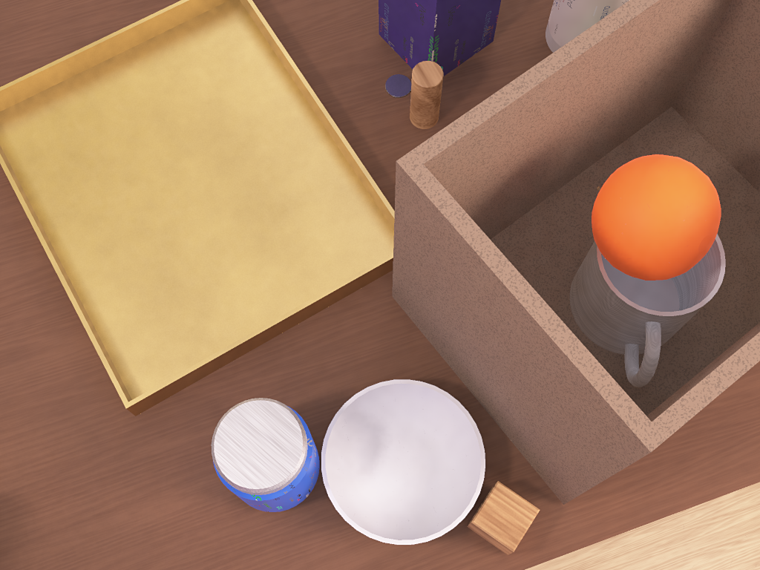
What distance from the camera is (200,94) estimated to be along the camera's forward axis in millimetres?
749

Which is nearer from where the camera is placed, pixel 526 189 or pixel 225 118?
pixel 526 189

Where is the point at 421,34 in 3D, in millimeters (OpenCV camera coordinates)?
(33, -199, 702)

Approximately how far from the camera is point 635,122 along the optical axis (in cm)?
70.6

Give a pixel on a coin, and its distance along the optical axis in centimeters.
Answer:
(398, 86), 75.2 centimeters

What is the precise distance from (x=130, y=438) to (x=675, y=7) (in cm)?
47.6

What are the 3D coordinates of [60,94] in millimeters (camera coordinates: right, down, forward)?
(-271, -161, 749)

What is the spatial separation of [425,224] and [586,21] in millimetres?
301

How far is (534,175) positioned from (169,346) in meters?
0.301

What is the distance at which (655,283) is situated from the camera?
2.244ft

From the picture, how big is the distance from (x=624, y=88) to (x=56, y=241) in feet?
1.470

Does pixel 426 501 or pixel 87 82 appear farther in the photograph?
pixel 87 82

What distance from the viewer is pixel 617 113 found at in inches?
25.68

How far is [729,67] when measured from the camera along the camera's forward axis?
0.656 metres

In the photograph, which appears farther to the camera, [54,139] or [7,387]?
[54,139]

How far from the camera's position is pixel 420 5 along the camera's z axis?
0.674m

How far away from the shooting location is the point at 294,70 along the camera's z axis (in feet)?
2.397

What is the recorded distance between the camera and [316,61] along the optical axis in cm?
76.4

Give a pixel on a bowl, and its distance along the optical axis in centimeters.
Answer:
[403,462], 64.0 centimeters
